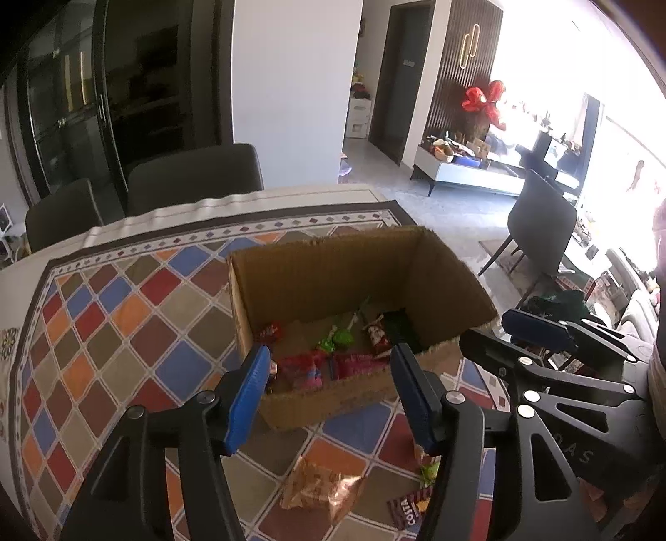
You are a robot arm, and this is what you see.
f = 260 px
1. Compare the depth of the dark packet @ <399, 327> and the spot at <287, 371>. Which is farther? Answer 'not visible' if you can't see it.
dark packet @ <399, 327>
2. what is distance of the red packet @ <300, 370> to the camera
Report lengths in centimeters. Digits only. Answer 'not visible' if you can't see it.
28.4
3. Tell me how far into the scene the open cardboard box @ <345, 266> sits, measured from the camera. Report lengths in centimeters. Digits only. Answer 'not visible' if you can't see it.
29.6
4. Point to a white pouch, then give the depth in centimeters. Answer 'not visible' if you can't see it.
not visible
